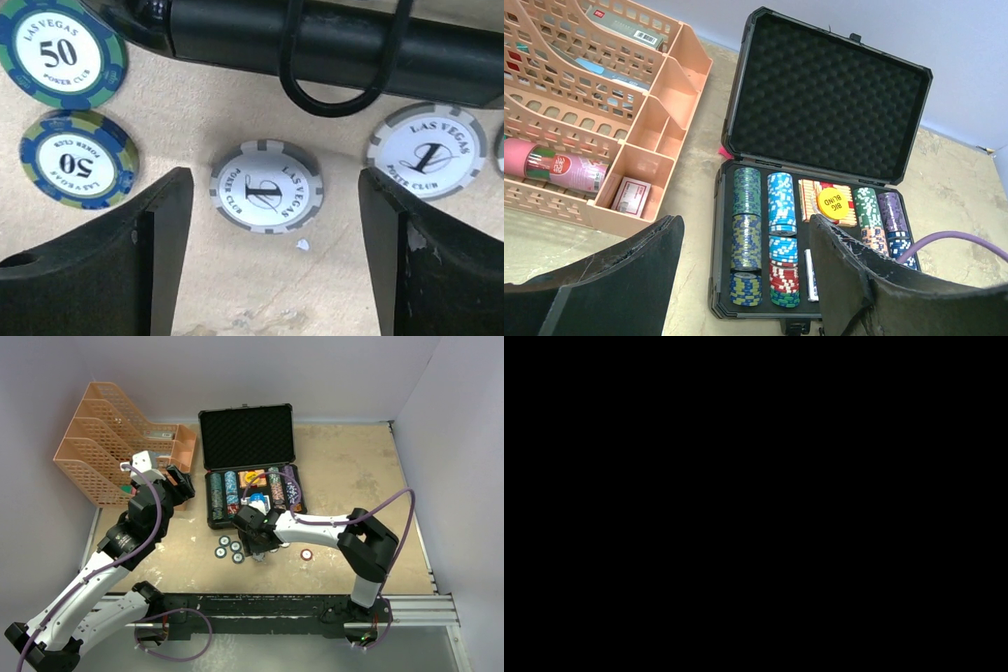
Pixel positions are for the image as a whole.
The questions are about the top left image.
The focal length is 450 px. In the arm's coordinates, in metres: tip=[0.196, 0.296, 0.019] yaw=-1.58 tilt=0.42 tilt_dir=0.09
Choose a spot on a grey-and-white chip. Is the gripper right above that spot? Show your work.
Grey-and-white chip: at (265, 186)
Spot straight below the gripper: (276, 170)
Error right in the image: about -0.004 m
Error up in the image: about -0.007 m
Image right, in the arm's axes = (cos(yaw), sin(yaw)) = (cos(-1.58), sin(-1.58)) = (-0.009, -1.000)
Image up, in the arm's axes = (-sin(yaw), cos(yaw)) = (1.000, -0.009)
Move = error right * image right + error up * image up = -0.004 * (-0.009, -1.000) + (-0.007) * (1.000, -0.009) = (-0.007, 0.004) m
New position = tip + move = (0.196, 0.296) + (-0.007, 0.004) = (0.189, 0.300) m
Length of the move = sqrt((-0.007)^2 + 0.004^2) = 0.008 m
Lined up (within 0.02 m)? 0.008 < 0.02, so yes
